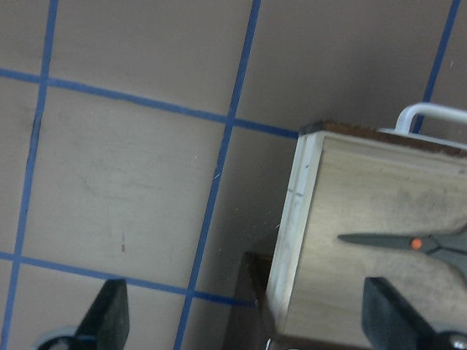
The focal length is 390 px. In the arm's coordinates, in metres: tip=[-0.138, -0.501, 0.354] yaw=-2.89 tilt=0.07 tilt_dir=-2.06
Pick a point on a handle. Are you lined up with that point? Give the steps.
Handle: at (438, 112)
Spot straight below the gripper: (220, 173)
Error right in the picture ≈ 0.198 m
Error up in the picture ≈ 0.071 m
Picture right, in the arm's axes = (cos(yaw), sin(yaw)) = (cos(-2.89), sin(-2.89)) = (-0.969, -0.249)
Picture up, in the arm's axes = (-sin(yaw), cos(yaw)) = (0.249, -0.969)
Move = error right × picture right + error up × picture up = 0.198 × (-0.969, -0.249) + 0.071 × (0.249, -0.969) = (-0.174, -0.118) m
New position = tip + move = (-0.138, -0.501) + (-0.174, -0.118) = (-0.312, -0.619) m
Length of the move = √((-0.174)² + (-0.118)²) = 0.210 m
Lined up (within 0.02 m)? 0.210 ≥ 0.02, so no
